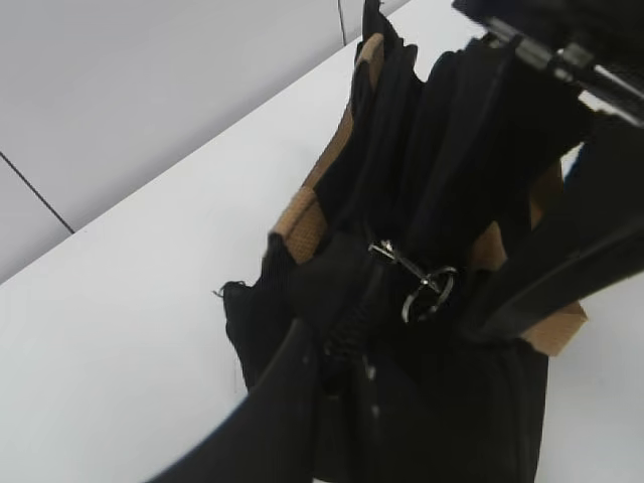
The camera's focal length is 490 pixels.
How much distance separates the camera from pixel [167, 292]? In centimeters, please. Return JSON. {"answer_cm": 42.7}
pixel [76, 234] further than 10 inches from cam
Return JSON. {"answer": true}
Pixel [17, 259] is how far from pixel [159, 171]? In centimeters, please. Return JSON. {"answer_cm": 16.6}
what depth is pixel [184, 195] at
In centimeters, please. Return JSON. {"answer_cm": 49.8}
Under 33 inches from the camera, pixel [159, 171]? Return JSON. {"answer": true}
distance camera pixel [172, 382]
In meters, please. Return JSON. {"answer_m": 0.373}
